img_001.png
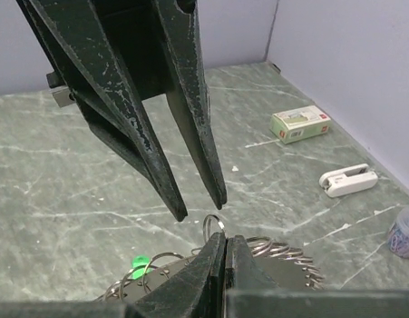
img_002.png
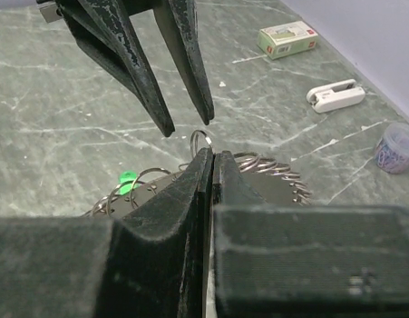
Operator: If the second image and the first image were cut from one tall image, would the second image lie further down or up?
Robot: down
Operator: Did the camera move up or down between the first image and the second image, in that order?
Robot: down
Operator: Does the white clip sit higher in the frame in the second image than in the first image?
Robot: yes
